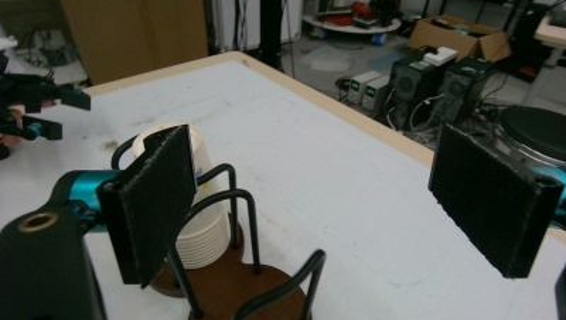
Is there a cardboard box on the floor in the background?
Yes, there is.

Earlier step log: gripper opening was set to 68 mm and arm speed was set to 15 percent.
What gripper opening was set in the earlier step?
The gripper opening was set to 68 mm.

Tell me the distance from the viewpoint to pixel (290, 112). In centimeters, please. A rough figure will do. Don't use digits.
fifty-six centimetres

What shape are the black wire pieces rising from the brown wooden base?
Curved, arch-like loops

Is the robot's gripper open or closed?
The gripper is open, with its two black pads spread apart.

